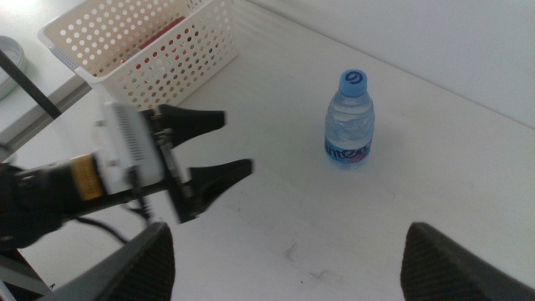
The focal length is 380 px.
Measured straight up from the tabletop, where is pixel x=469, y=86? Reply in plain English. Pixel x=469, y=86 is 0.02 meters above the tabletop.
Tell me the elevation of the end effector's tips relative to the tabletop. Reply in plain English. The fingertips are 0.37 meters off the tabletop.
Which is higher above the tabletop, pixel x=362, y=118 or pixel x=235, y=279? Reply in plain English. Of pixel x=362, y=118 and pixel x=235, y=279, pixel x=362, y=118 is higher.
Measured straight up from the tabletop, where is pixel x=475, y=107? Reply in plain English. Measured up from the tabletop, pixel x=475, y=107 is at 0.00 meters.
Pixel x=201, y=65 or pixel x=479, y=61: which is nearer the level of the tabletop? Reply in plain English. The one that's lower is pixel x=201, y=65.
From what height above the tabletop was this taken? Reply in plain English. The camera is 0.49 meters above the tabletop.
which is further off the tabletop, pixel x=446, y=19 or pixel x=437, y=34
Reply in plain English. The one that's higher is pixel x=446, y=19.
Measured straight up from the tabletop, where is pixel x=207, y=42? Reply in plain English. Pixel x=207, y=42 is 0.08 meters above the tabletop.
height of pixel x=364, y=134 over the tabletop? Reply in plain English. Relative to the tabletop, the height of pixel x=364, y=134 is 0.09 meters.
